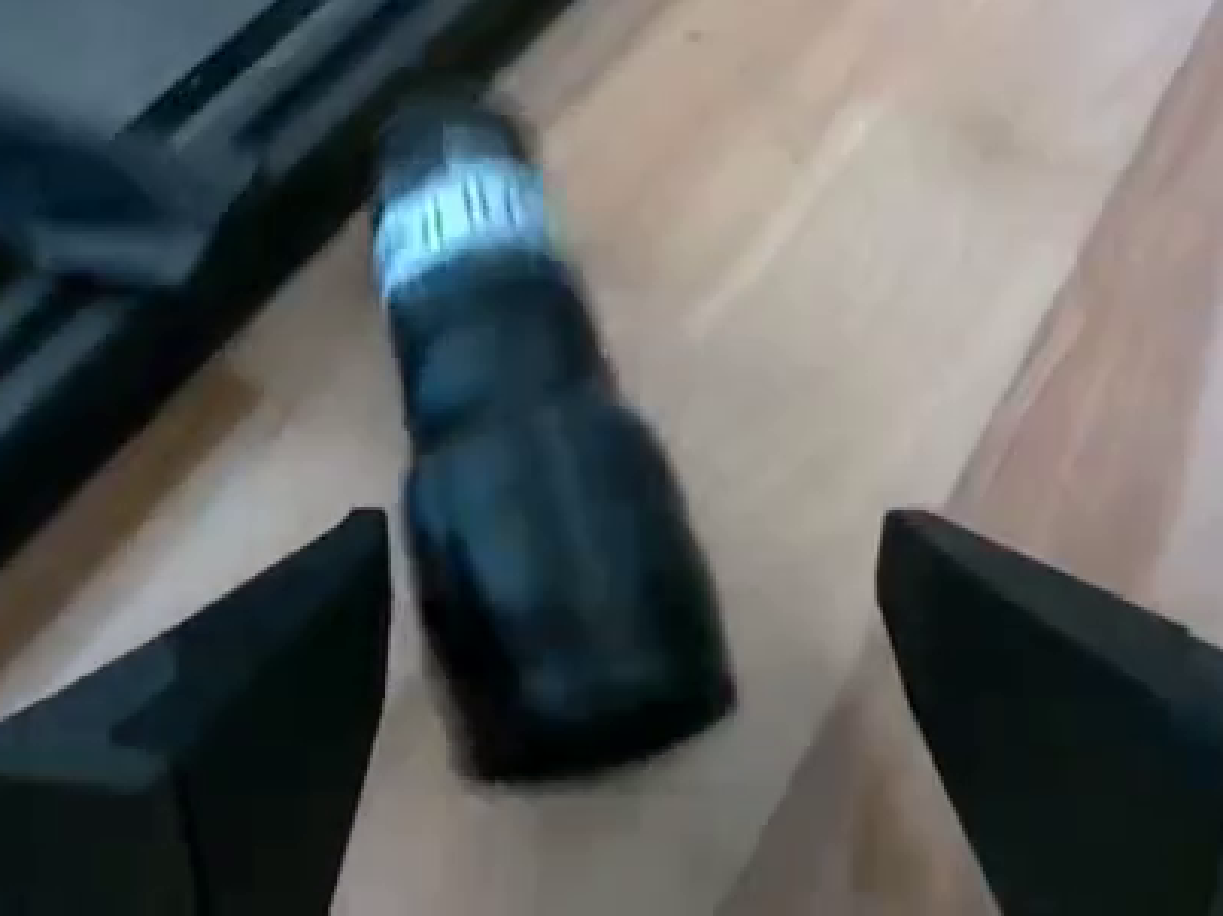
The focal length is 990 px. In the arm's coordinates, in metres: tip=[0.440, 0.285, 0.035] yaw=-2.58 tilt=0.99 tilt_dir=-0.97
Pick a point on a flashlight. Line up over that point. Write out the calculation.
Flashlight: pixel (520, 480)
Going straight down, the gripper lands at: (642, 549)
Gap right in the image ≈ -0.013 m
Gap up in the image ≈ 0.004 m
Image right, in the arm's axes = (cos(yaw), sin(yaw)) = (cos(-2.58), sin(-2.58)) = (-0.846, -0.533)
Image up, in the arm's axes = (-sin(yaw), cos(yaw)) = (0.533, -0.846)
Move = gap right × image right + gap up × image up = -0.013 × (-0.846, -0.533) + 0.004 × (0.533, -0.846) = (0.013, 0.004) m
Goal = tip + move = (0.440, 0.285) + (0.013, 0.004) = (0.453, 0.289) m
Distance to move = √(0.013² + 0.004²) = 0.014 m
Already lined up (within 0.02 m)? 0.014 < 0.02, so yes
